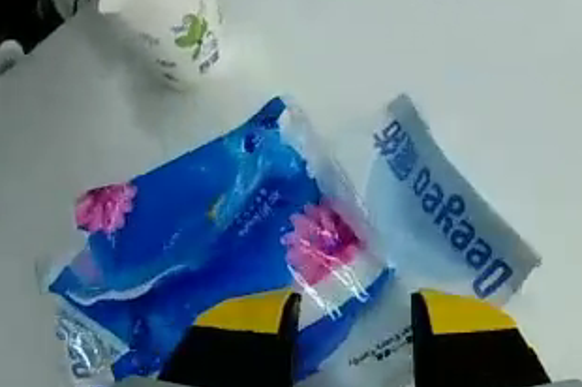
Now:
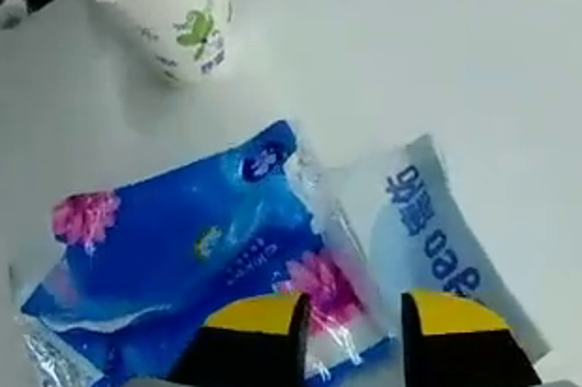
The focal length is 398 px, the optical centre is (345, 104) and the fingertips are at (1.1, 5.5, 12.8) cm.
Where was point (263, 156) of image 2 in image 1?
[262, 131]
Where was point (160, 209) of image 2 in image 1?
[172, 188]
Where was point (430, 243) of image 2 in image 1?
[418, 182]
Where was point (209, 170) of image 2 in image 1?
[214, 150]
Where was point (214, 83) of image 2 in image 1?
[212, 82]
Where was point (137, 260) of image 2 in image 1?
[155, 233]
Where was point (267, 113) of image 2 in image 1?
[262, 96]
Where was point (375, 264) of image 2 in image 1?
[371, 208]
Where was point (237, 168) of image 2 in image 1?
[239, 144]
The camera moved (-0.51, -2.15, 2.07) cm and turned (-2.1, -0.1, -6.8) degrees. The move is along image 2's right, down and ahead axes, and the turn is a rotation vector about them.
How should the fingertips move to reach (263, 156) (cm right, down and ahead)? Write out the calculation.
Same point in image 1: (262, 131)
Lens distortion: small
With the camera's turn undone = (262, 131) rotated by (2.1, 0.1, 6.8) degrees = (261, 106)
Shift in y = 106 − 156 = -50 px
Pixels from centre = 106 − 104 = 2 px
Depth = (focal length × move down − pixels from centre × move ahead) / shift = (398 × (-2.15) − 2 × 2.07) / (-50) = (-855.7 − 4.14) / (-50) = -859.84 / (-50) = 17.2 cm
Right of the camera = (x − centre x) × depth / focal length = (263 − 345) × 17.2 / 398 = -3.5 cm
Down from the camera = (y − centre y) × depth / focal length = (156 − 104) × 17.2 / 398 = 2.2 cm
Offset = (right, down, depth) − fingertips = (-3.5, 2.2, 17.2) − (1.1, 5.5, 12.8) = (-4.6, -3.3, 4.4) cm
Between the fingers? no
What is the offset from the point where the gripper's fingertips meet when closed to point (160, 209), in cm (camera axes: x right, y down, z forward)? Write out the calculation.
Same point in image 1: (172, 188)
Lens distortion: too large to triangulate
Depth by eye ≈ 15.4 cm
Right of the camera ≈ -8.0 cm
Down from the camera ≈ 4.5 cm
Offset = (right, down, depth) − fingertips = (-8.0, 4.5, 15.4) − (1.1, 5.5, 12.8) = (-9.1, -1.0, 2.6) cm
Between the fingers? no
